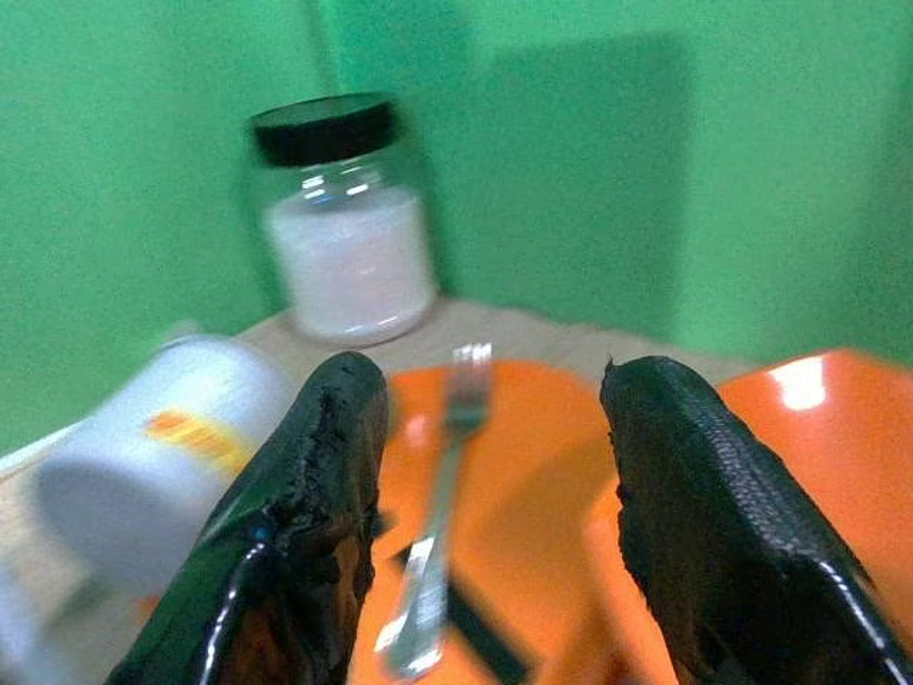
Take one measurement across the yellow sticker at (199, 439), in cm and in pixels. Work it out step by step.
Physical size ≈ 1.4 cm
Edge pixels: (193, 453), (208, 421)
Size in the image = √((208 - 193)² + (453 - 421)²) = 35 px
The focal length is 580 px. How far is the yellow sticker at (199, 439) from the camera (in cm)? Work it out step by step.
Distance from the camera = focal length · physical size / size in the image = 580 · 1.4 / 35 = 23.2 cm
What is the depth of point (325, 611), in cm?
6.8
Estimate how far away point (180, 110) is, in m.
0.382
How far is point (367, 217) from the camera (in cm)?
37.5
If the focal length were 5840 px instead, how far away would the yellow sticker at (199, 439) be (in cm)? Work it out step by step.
Distance from the camera = focal length · physical size / size in the image = 5840 · 1.4 / 35 = 233.6 cm
